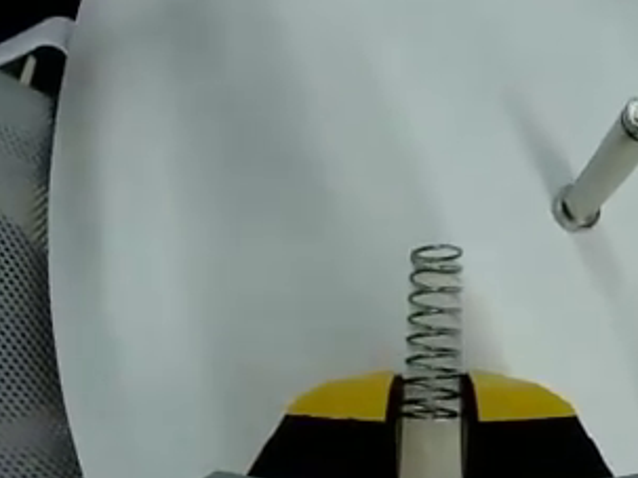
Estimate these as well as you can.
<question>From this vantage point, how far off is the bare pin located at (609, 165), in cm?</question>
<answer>9.4 cm, roughly.</answer>
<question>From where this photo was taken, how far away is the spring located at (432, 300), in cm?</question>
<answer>That's 13.3 cm.</answer>
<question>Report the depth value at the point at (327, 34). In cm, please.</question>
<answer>17.8 cm.</answer>
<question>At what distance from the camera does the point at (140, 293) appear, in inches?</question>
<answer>Roughly 6.1 in from the viewpoint.</answer>
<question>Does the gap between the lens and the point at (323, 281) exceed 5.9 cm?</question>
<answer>Yep.</answer>
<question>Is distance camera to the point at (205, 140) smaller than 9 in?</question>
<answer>Yep.</answer>
